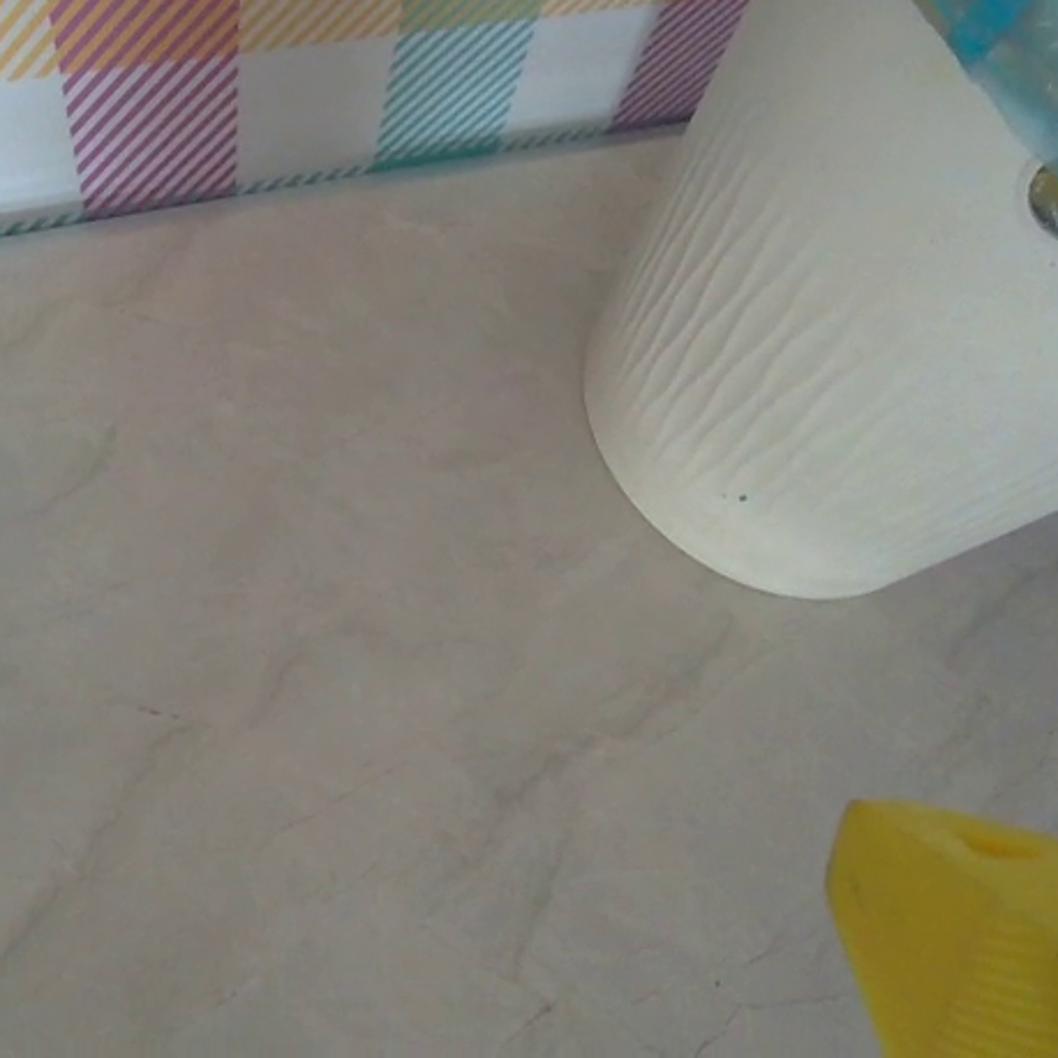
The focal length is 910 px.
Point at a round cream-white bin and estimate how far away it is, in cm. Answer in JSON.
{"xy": [858, 370], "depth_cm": 31.4}
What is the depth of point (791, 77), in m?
0.29
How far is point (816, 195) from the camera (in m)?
0.29
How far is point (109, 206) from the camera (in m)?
0.51
